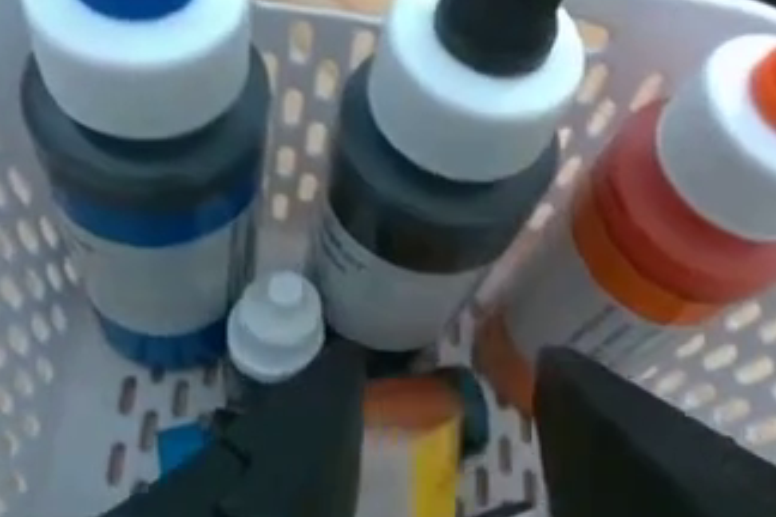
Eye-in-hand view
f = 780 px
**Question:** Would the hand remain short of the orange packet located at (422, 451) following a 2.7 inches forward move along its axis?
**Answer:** no

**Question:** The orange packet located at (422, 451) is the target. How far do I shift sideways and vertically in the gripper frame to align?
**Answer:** 0.2 inches to the left; 1.7 inches down

